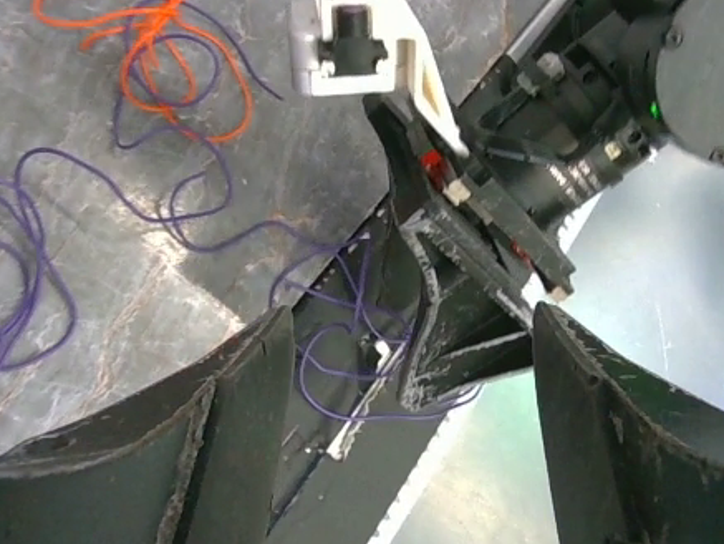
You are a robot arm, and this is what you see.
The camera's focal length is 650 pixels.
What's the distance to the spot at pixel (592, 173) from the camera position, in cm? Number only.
24.5
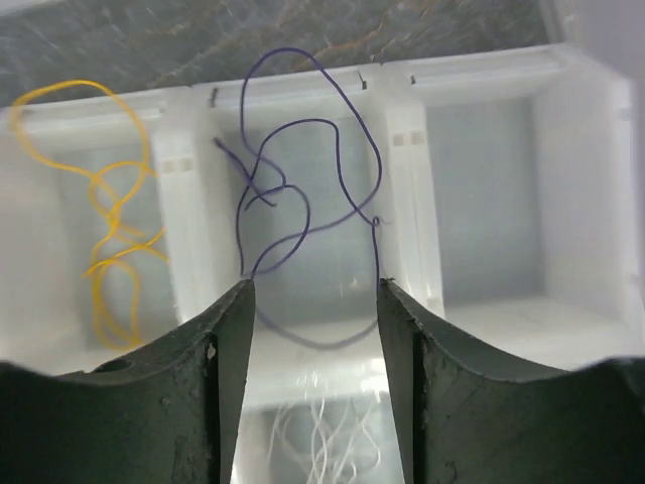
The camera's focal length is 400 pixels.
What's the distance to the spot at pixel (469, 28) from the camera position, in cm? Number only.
27.6
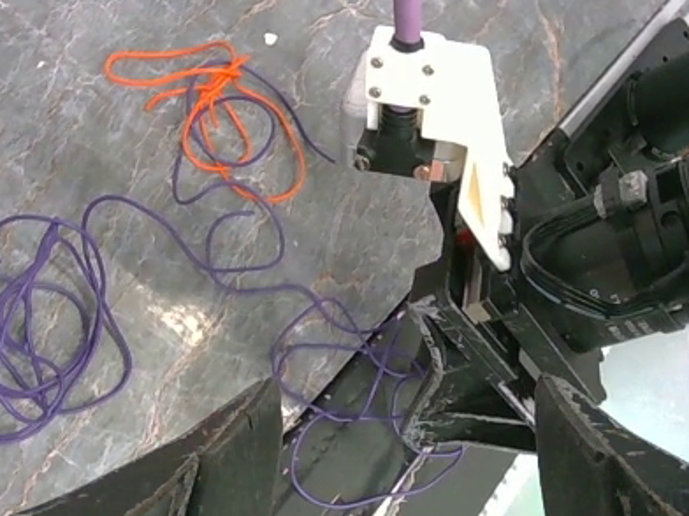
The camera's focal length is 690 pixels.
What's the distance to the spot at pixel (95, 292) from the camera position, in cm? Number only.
31.3
